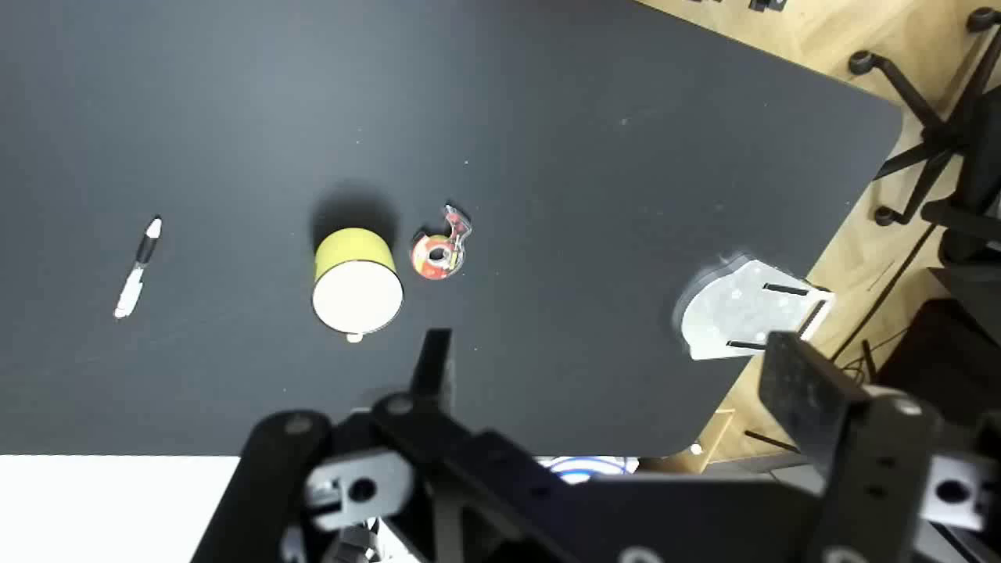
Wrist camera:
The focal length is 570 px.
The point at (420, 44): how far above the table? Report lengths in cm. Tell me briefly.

Its height is 0.0 cm.

